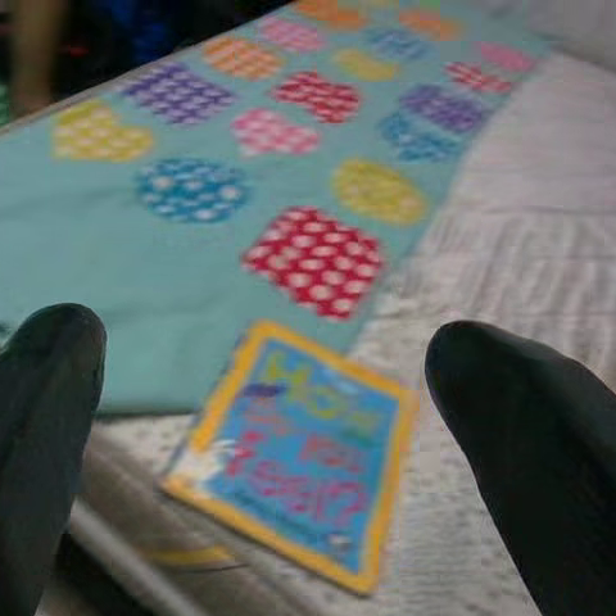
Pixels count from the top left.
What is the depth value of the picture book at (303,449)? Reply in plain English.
The picture book at (303,449) is at a depth of 42.8 centimetres.
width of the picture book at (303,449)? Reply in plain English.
Measured across, the picture book at (303,449) comes to 16.9 centimetres.
